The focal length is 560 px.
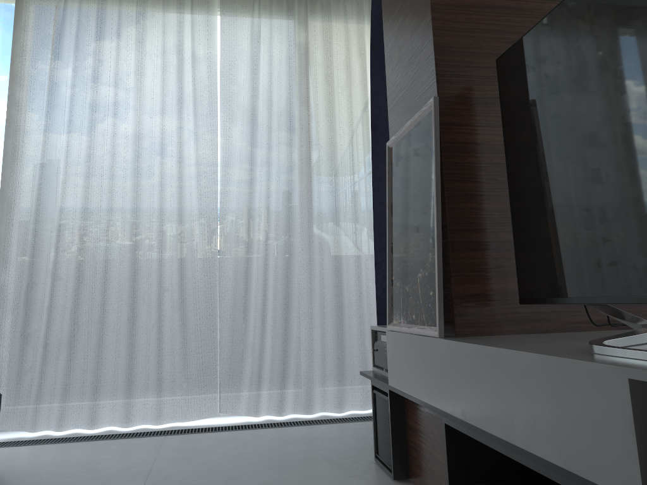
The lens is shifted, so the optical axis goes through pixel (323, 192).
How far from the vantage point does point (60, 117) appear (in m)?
3.15

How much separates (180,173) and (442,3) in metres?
1.88

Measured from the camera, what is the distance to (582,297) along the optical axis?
123 cm

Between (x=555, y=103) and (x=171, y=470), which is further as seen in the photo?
(x=171, y=470)

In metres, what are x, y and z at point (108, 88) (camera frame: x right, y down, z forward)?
(-1.24, -0.61, 3.23)

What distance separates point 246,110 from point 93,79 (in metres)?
0.87

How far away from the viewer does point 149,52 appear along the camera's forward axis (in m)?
3.30

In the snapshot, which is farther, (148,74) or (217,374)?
(148,74)

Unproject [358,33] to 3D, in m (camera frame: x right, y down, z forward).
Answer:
(0.22, -1.01, 3.53)

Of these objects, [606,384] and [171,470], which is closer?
[606,384]

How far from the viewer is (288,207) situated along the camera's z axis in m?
3.22

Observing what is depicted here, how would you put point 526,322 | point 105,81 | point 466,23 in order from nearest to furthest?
point 526,322 → point 466,23 → point 105,81

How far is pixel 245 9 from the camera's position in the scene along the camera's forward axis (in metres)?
3.47

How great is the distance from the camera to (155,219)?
313cm

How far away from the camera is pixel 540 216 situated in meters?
1.40

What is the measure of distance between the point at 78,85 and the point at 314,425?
7.46 ft

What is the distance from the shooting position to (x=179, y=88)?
3.23 metres

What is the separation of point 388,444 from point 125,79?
2448 millimetres

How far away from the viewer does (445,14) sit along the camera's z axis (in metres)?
1.74

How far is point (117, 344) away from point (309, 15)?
225 cm

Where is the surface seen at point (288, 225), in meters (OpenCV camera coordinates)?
(-0.20, 0.19, 3.19)

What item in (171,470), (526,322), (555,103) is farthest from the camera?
(171,470)

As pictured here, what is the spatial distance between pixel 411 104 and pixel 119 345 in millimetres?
2078
